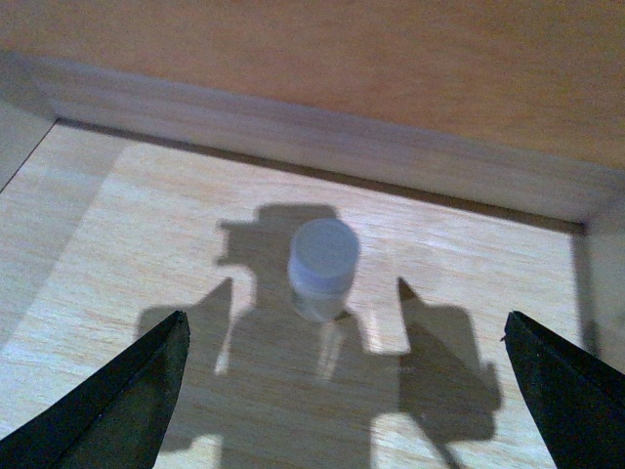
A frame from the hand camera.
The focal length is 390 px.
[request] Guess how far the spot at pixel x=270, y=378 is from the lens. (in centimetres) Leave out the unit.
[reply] 17.0
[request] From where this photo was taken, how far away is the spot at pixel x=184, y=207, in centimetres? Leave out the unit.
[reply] 21.2
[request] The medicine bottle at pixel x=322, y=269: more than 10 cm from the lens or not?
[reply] Yes
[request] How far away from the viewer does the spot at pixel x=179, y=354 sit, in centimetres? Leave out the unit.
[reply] 9.5
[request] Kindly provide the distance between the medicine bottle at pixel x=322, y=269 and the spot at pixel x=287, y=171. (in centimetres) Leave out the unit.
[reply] 10.4
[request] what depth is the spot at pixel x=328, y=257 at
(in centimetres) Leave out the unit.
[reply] 13.9
